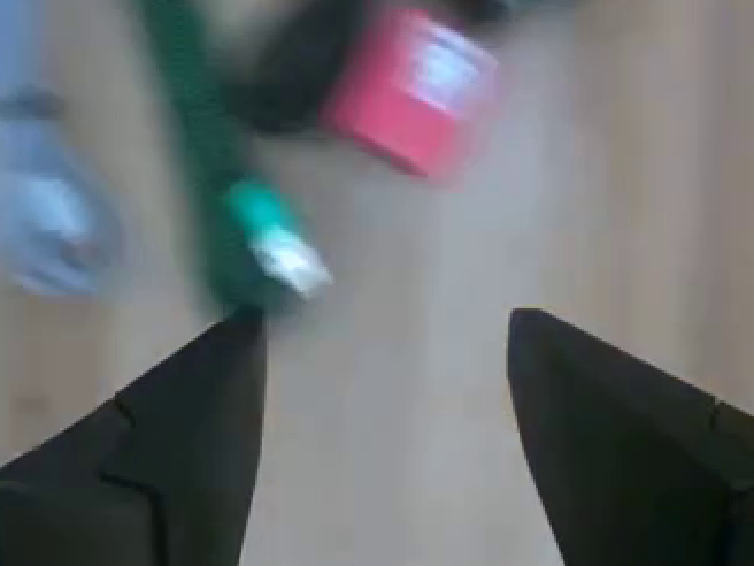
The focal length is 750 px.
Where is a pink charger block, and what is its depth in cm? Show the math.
Location: (417, 88)
Edge pixels: (382, 153), (451, 29)
Size in the image = √((451 − 382)² + (153 − 29)²) = 142 px
True size ≈ 3.9 cm
Distance = focal length × true size ÷ size in the image = 750 × 3.9 ÷ 142 = 20.6 cm
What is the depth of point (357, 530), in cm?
23.9
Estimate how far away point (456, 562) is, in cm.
24.2
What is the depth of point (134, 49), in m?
0.228
